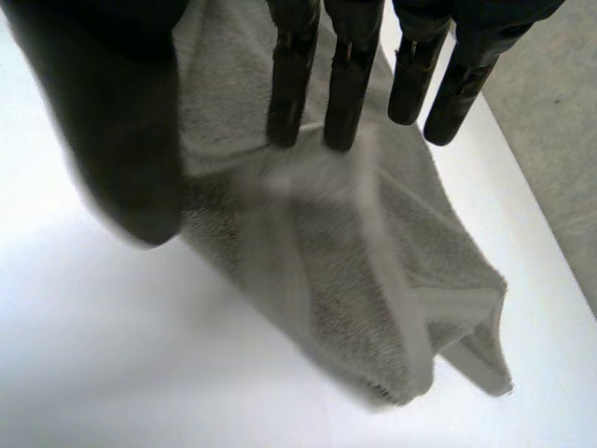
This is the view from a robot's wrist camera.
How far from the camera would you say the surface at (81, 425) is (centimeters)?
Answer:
17.3 cm.
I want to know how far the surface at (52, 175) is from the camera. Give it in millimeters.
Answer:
209 mm.
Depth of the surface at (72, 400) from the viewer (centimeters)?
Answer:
17.5 cm.
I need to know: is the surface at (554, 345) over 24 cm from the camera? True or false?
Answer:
True.
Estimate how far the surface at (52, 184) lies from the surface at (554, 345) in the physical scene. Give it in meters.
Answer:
0.522 m.
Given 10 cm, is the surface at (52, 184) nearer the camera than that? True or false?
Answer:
False.
